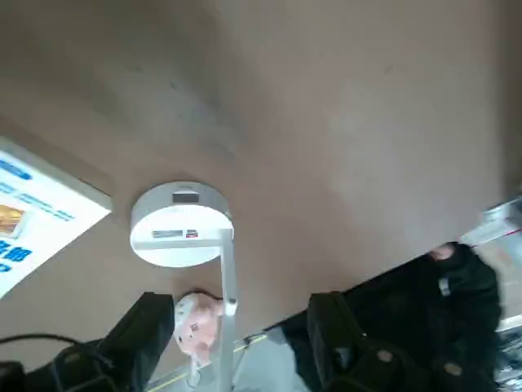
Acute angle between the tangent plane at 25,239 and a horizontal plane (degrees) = 1
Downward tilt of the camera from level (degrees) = 43
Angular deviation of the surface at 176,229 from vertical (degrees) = 86
